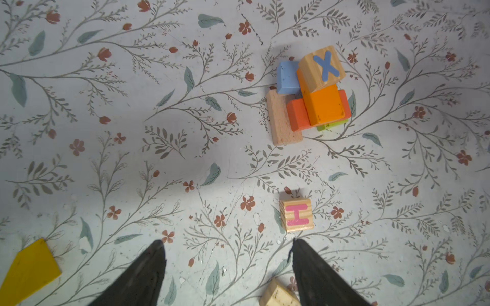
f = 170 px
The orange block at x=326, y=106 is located 5.8 in from the end effector's fingertips.
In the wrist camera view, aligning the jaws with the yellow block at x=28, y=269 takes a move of 7.6 in to the left and 3.2 in down.
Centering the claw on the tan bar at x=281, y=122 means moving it 2.3 in to the right and 1.1 in up.
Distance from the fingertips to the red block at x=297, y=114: 5.5 in.
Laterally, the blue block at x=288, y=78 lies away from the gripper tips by 2.5 in to the right.
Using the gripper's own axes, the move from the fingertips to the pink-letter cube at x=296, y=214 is 2.8 in to the right, 2.0 in down and 2.8 in forward.
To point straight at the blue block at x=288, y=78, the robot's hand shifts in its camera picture up.
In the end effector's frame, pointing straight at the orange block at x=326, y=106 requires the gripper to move up.
